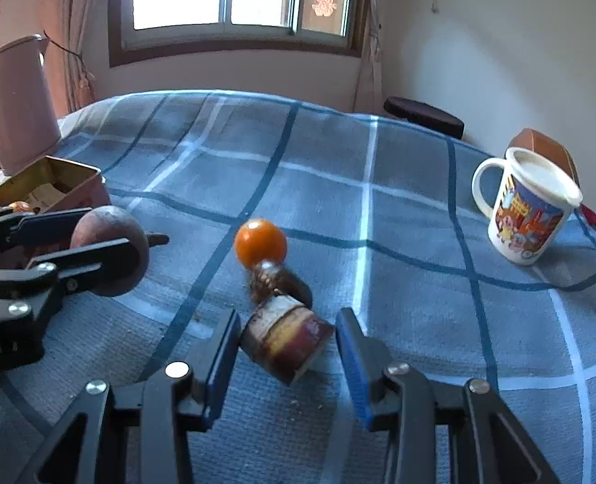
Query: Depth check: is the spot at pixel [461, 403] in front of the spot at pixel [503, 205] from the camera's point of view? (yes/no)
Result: yes
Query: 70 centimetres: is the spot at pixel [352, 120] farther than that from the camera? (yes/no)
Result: no
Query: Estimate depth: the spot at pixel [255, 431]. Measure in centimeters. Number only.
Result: 11.1
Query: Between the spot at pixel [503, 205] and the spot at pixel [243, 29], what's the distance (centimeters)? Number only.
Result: 157.0
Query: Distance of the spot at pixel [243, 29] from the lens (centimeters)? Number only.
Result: 120.1
